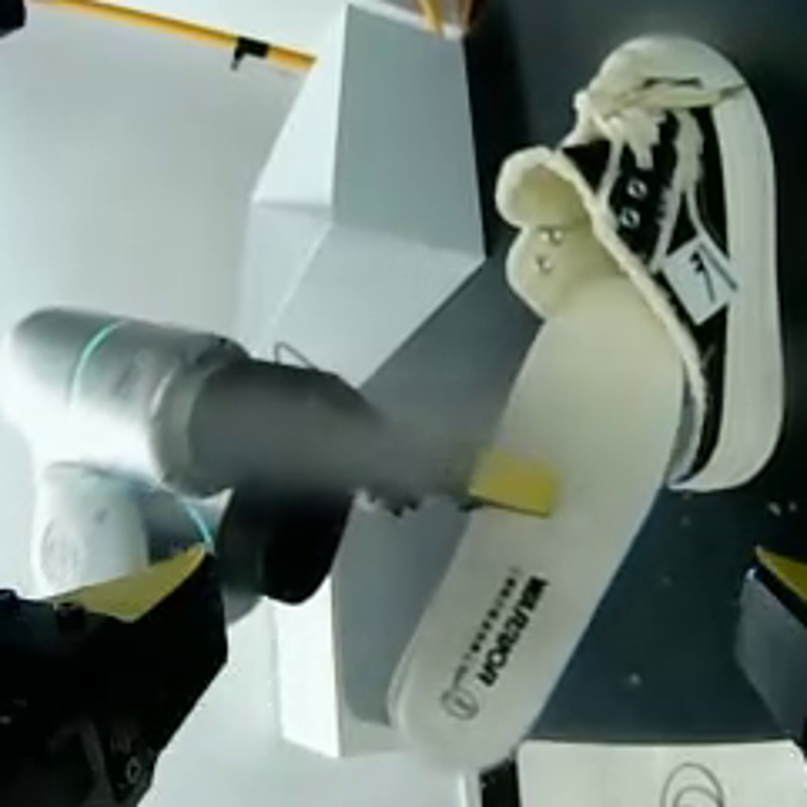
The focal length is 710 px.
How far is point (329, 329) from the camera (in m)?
0.698
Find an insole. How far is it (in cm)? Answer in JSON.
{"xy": [597, 396], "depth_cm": 32.0}
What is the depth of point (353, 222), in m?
0.554
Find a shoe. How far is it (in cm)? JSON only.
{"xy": [657, 192], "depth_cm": 32.2}
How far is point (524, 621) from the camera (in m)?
0.279
